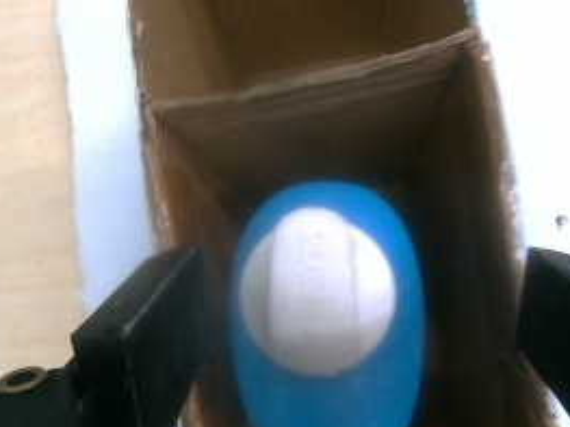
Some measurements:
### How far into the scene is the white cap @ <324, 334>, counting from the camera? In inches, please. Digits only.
3.6

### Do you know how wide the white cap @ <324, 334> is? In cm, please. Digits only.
3.1

